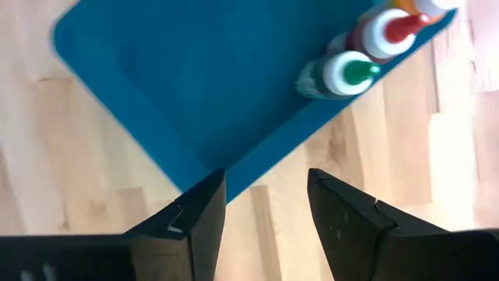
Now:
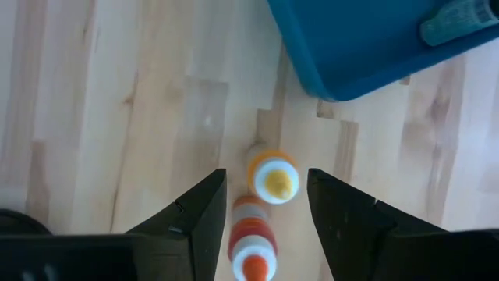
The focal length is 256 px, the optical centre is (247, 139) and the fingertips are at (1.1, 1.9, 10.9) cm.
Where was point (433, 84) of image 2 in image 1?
[326, 129]
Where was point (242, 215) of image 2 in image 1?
out of view
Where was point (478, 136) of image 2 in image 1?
[381, 162]
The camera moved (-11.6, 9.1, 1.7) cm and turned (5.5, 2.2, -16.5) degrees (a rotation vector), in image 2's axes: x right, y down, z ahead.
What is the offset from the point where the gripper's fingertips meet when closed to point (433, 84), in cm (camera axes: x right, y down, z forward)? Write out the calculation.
In image 1: (326, 129)
Lens distortion: small
Corrected for the turn = (326, 129) rotated by (-5.5, -2.2, 16.5) degrees = (312, 175)
Disparity in x = 312 - 433 = -121 px
Pixels from centre = 312 - 247 = 65 px
Depth = (focal length * move right - pixels from centre * move ahead) / disparity = (256 * (-11.6) - 65 * 1.7) / (-121) = (-2969.6 - 110.5) / (-121) = -3080.1 / (-121) = 25.5 cm
Right of the camera ≈ 18.8 cm
Down from the camera ≈ -5.6 cm
Offset = (right, down, depth) - fingertips = (18.8, -5.6, 25.5) - (1.1, 1.9, 10.9) = (17.7, -7.5, 14.6) cm
Between the fingers? no
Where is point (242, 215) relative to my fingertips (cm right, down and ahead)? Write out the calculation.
In image 1: out of view, so can't triangulate
Depth ≈ 19.9 cm
Right of the camera = (x - centre x) * depth / focal length = (242 - 247) * 19.9 / 256 = -0.4 cm
Down from the camera = (y - centre y) * depth / focal length = (215 - 139) * 19.9 / 256 = 5.9 cm
Offset = (right, down, depth) - fingertips = (-0.4, 5.9, 19.9) - (1.1, 1.9, 10.9) = (-1.5, 4.0, 9.0) cm
Between the fingers? no
